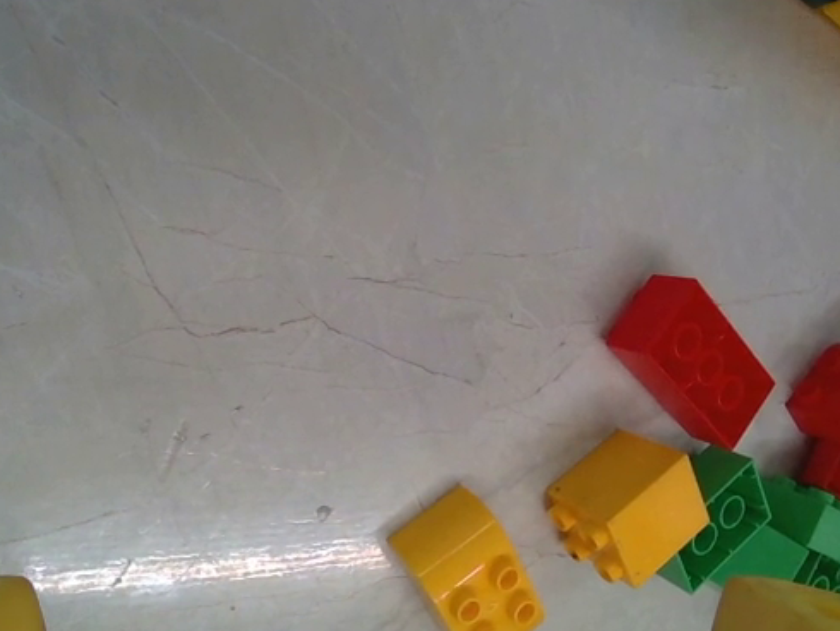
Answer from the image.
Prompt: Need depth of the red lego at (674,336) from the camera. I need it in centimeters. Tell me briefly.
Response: The red lego at (674,336) sits 22.5 cm from the camera.

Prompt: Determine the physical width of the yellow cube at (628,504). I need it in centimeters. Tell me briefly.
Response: The yellow cube at (628,504) has a width of 5.3 cm.

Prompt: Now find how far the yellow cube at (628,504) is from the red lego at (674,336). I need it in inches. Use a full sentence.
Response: The real-world distance between the red lego at (674,336) and the yellow cube at (628,504) is approximately 2.3 in.

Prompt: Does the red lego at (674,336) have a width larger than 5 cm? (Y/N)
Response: N

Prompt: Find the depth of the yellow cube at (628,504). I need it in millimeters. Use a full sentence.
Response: The distance from the camera to the yellow cube at (628,504) is 219 mm.

